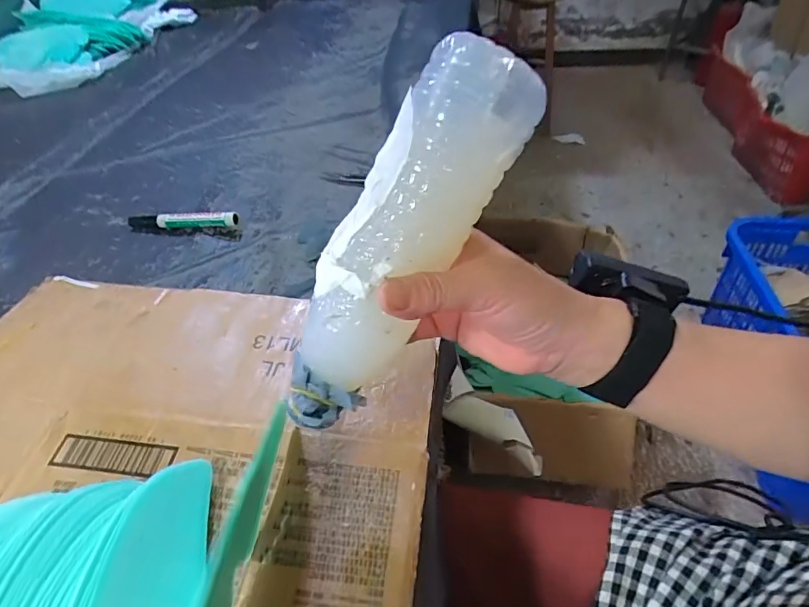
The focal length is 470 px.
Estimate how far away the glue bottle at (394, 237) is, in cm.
24.9
